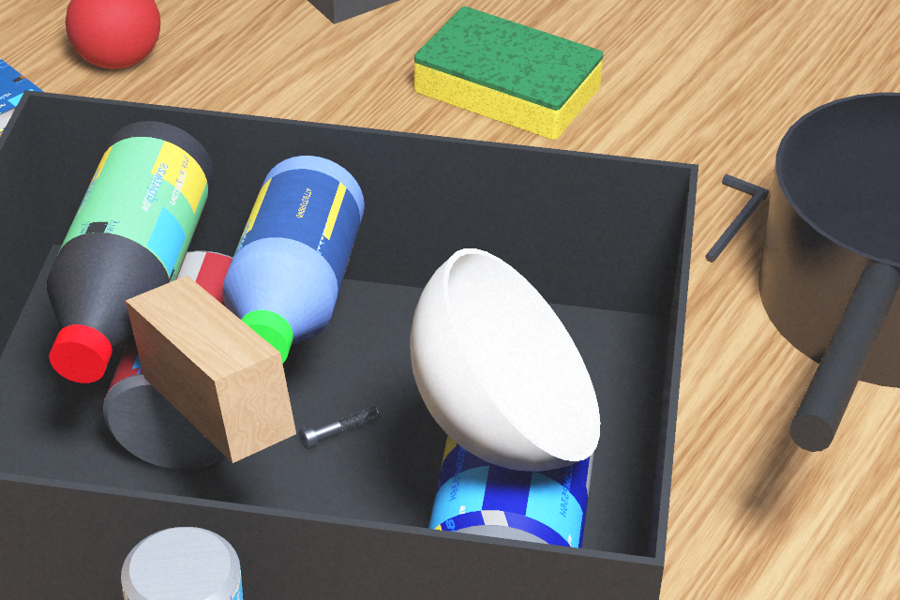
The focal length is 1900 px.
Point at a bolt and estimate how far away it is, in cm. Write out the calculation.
Position in the image: (336, 427)
Edges: (301, 439), (378, 414)
Apparent size = sqrt((378 - 301)^2 + (439 - 414)^2) = 81 px
Physical size ≈ 4.8 cm
Depth = focal length * physical size / apparent size = 1900 * 4.8 / 81 = 112.6 cm
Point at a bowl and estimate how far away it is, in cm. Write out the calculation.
Position in the image: (506, 364)
Edges: (436, 272), (558, 467)
Apparent size = sqrt((558 - 436)^2 + (467 - 272)^2) = 230 px
Physical size ≈ 11.2 cm
Depth = focal length * physical size / apparent size = 1900 * 11.2 / 230 = 92.5 cm
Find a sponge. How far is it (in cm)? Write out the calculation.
Position in the image: (508, 72)
Edges: (425, 44), (588, 99)
Apparent size = sqrt((588 - 425)^2 + (99 - 44)^2) = 172 px
Physical size ≈ 12.0 cm
Depth = focal length * physical size / apparent size = 1900 * 12.0 / 172 = 132.6 cm
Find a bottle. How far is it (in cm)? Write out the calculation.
Position in the image: (125, 241)
Edges: (69, 228), (176, 278)
Apparent size = sqrt((176 - 69)^2 + (278 - 228)^2) = 118 px
Physical size ≈ 6.4 cm
Depth = focal length * physical size / apparent size = 1900 * 6.4 / 118 = 103.1 cm
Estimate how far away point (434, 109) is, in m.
1.322
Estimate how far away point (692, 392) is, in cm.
112.3
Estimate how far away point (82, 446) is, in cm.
107.5
